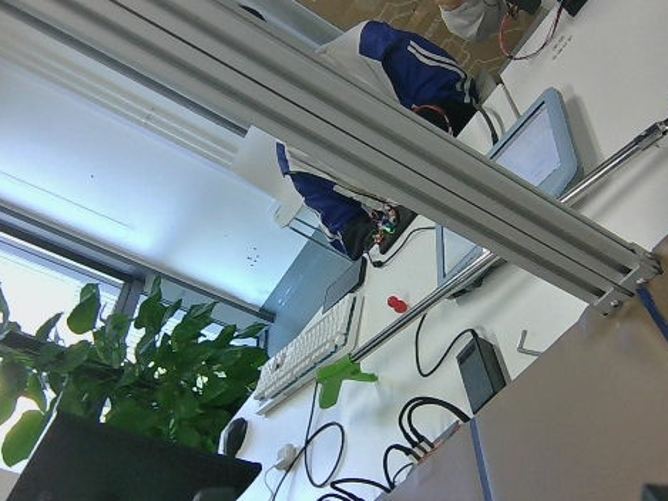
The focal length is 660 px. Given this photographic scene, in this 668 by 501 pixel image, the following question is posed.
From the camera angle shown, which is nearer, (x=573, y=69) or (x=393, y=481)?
(x=393, y=481)

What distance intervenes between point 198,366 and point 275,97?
2641 mm

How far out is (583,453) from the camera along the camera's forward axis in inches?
21.89

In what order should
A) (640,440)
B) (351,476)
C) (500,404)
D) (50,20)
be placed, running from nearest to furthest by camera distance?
(50,20) → (640,440) → (500,404) → (351,476)

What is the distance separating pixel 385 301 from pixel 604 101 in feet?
1.708

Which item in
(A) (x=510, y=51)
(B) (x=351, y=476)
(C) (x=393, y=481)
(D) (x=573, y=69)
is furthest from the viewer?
(A) (x=510, y=51)

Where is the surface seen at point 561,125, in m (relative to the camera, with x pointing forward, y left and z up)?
(0.876, -0.309, 0.170)

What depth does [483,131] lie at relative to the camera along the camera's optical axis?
114.4cm

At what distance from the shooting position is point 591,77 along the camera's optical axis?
92.0 centimetres

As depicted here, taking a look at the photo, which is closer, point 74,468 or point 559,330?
point 559,330

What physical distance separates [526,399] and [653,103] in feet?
1.328

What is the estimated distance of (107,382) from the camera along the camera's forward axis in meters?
2.952

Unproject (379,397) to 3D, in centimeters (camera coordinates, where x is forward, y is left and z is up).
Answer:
(107.5, -7.5, -24.2)

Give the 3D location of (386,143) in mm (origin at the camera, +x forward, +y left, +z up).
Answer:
(484, -39, 79)

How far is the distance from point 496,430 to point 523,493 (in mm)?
82

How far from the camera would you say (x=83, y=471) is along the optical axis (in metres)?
1.016

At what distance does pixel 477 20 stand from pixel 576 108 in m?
0.606

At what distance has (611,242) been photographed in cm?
54.4

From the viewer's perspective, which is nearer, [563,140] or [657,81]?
[657,81]

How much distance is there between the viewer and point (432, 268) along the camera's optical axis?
1090 mm

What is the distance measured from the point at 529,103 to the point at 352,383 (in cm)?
57.8

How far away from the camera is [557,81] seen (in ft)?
3.281

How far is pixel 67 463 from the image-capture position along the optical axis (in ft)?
3.286
